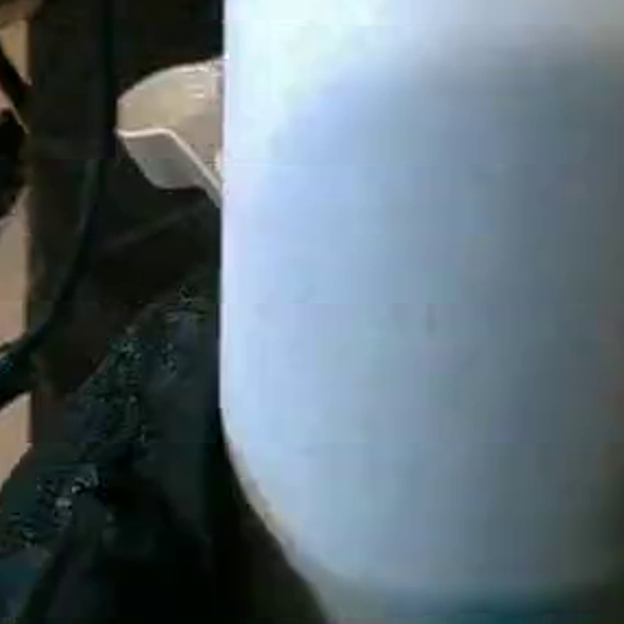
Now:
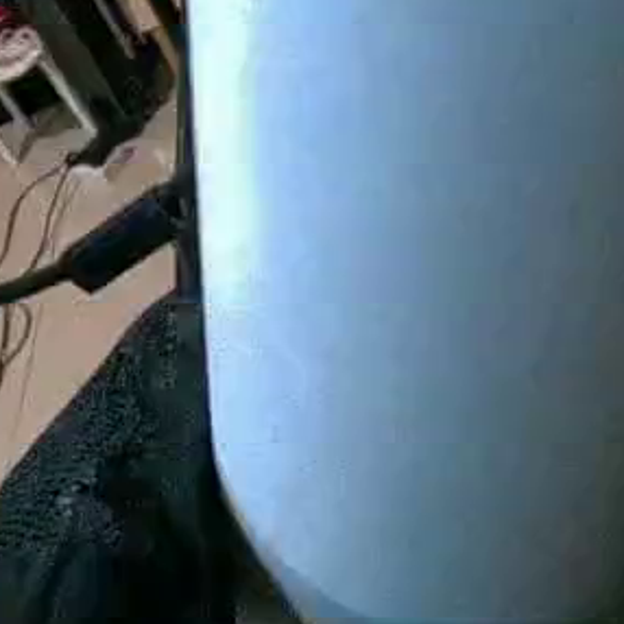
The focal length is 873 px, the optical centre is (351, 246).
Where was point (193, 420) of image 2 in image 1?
on the gripper
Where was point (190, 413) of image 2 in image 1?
on the gripper
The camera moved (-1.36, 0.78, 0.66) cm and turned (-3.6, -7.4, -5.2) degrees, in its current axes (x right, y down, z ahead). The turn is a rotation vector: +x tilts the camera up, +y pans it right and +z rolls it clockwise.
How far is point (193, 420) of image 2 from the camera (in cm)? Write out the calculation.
Same point in image 1: it moves with the camera, so can't triangulate
Depth ≈ 7.4 cm
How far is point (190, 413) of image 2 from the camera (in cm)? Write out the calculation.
Same point in image 1: it moves with the camera, so can't triangulate
Depth ≈ 7.4 cm
